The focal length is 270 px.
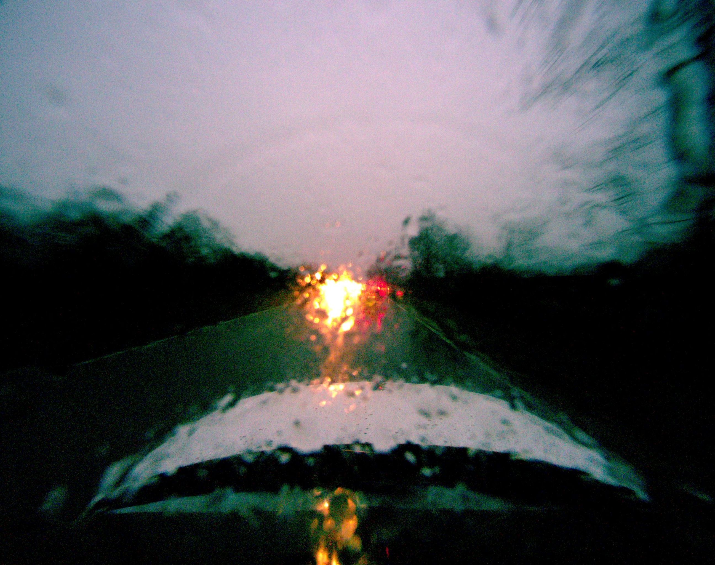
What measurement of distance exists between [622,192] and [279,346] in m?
9.54

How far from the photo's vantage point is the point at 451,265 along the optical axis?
18.5 metres

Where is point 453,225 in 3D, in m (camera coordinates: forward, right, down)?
(19.83, 6.72, -4.07)

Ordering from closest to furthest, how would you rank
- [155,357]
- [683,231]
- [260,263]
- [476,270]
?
[683,231], [155,357], [476,270], [260,263]

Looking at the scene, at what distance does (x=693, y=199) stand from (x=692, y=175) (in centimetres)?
39

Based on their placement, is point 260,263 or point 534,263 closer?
point 534,263

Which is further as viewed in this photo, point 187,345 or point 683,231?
point 187,345

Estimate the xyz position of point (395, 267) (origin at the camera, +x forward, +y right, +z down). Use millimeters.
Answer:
(50157, 6260, -2471)

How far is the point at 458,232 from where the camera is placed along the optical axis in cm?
1930

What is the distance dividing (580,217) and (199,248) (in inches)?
773

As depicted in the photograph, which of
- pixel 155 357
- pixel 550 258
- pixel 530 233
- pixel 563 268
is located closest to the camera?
pixel 155 357

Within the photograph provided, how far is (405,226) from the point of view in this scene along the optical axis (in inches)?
1044

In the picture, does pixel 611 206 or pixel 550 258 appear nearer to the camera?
pixel 611 206

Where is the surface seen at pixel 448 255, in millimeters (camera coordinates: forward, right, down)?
(19845, 6342, -1866)

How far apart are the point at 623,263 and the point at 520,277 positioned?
4487mm

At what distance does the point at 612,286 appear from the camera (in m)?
6.21

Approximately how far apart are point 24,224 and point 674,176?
17.2m

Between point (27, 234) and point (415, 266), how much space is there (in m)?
30.0

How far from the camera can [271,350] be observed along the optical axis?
19.9ft

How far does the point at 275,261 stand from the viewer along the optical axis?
33116 mm

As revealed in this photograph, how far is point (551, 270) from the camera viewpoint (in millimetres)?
9194

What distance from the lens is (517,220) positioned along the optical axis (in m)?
12.3

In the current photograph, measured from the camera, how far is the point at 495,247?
1253 cm
